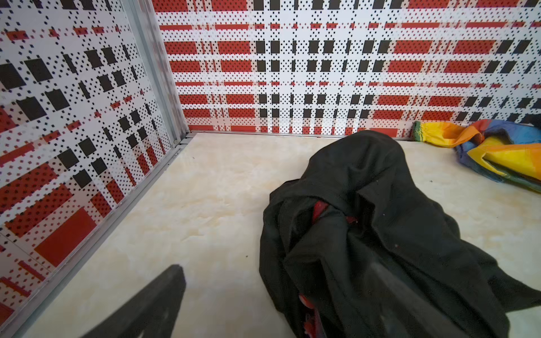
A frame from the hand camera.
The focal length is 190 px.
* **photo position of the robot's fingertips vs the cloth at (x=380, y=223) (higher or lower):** lower
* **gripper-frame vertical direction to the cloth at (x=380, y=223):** down
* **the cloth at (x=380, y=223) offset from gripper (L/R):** 0.093 m to the right
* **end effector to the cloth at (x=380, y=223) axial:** 0.063 m
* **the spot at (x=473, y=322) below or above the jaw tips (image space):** below
